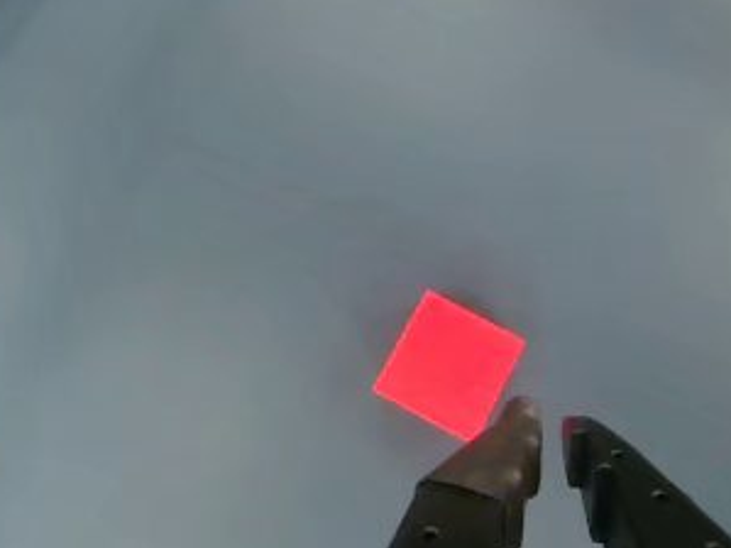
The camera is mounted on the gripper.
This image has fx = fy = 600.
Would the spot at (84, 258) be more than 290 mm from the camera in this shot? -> No
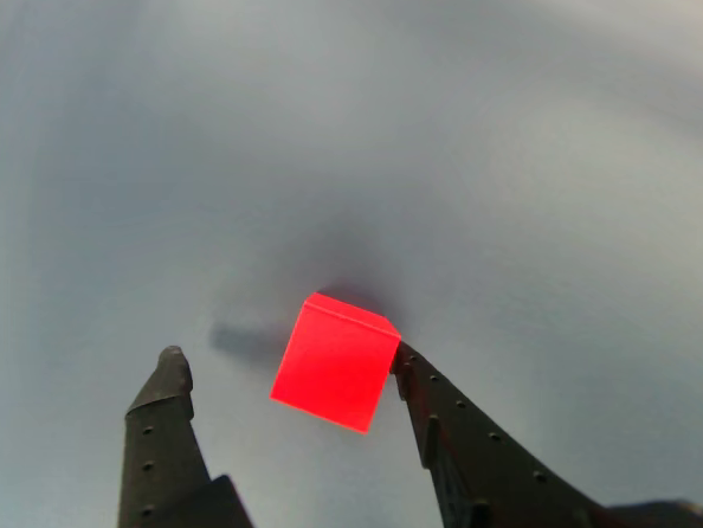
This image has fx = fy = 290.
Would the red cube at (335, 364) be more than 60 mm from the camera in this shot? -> Yes
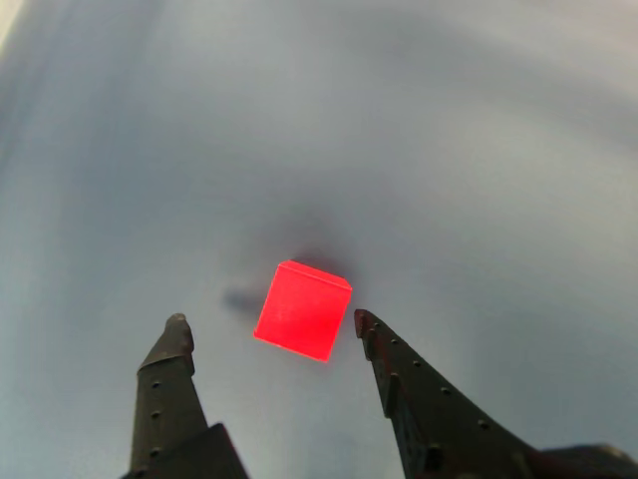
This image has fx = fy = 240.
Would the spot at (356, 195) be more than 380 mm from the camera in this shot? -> No
